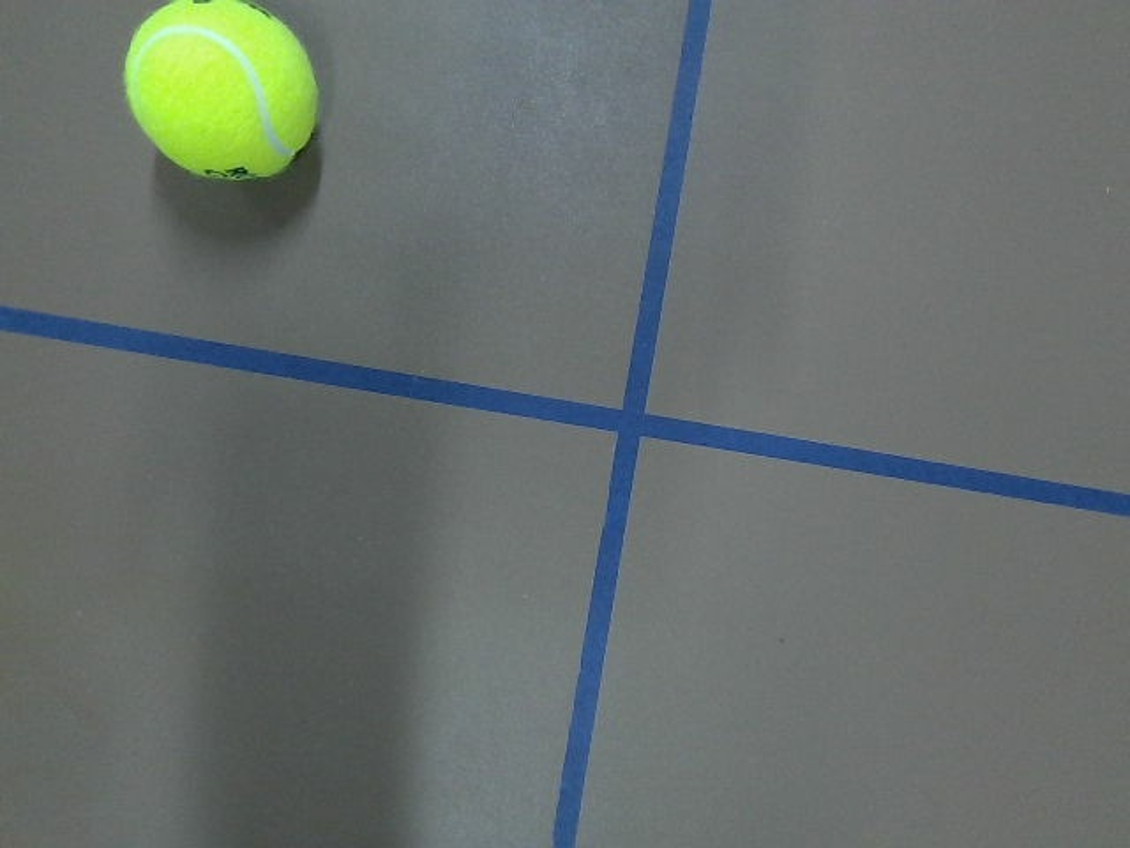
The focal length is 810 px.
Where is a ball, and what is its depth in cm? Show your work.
Pixel: (221, 87)
Opposite edges: (126, 90), (316, 90)
Size in the image = 316 - 126 = 190 px
Actual size: about 6.8 cm
Distance from the camera = focal length * actual size / size in the image = 810 * 6.8 / 190 = 29.0 cm
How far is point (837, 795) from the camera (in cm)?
36.5
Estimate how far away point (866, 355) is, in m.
0.369
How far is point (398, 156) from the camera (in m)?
0.355
